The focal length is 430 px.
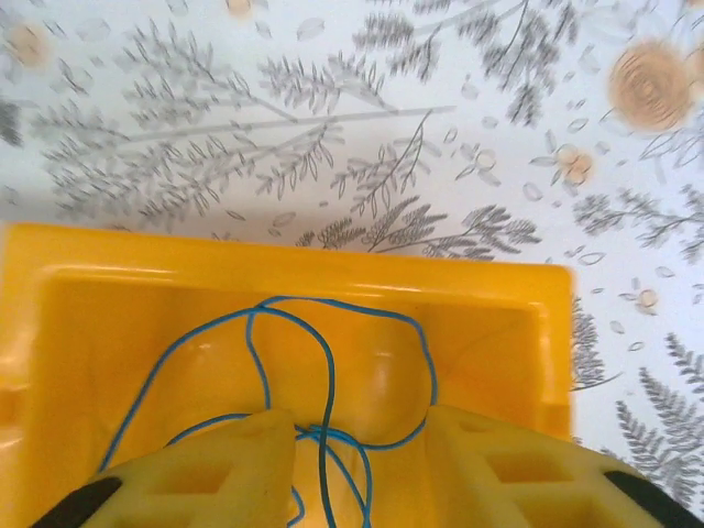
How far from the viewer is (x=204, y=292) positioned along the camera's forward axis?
15.7 centimetres

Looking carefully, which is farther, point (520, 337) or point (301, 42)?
point (301, 42)

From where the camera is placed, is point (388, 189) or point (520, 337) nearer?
point (520, 337)

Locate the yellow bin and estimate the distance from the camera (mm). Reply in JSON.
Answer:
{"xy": [274, 265], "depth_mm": 90}

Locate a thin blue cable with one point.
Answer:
(330, 364)

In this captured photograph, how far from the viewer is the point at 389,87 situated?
172mm

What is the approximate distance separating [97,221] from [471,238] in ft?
0.470

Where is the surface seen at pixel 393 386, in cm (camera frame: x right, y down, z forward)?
(1.5, 4.8, 16.7)

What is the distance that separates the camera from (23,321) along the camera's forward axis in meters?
0.081

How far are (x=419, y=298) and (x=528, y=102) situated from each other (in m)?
0.128

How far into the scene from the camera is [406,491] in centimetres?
16.7

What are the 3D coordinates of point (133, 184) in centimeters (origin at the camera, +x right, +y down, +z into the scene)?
(-8.2, -2.9, 15.8)

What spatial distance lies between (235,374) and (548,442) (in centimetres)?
11.6

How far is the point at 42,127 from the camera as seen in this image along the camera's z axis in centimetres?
15.4

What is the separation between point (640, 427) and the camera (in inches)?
7.23

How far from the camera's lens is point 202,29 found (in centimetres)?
16.3

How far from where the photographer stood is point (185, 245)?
87 mm

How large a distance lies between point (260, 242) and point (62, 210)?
7.2cm

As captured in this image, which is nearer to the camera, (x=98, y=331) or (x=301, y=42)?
(x=98, y=331)
